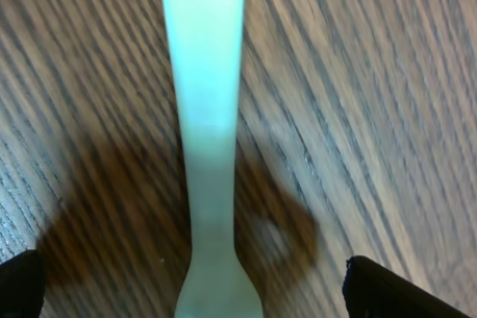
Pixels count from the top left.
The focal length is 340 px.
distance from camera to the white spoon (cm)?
10.1

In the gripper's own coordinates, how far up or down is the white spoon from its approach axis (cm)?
down: 1.5

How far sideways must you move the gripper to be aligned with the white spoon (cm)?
right: 0.8

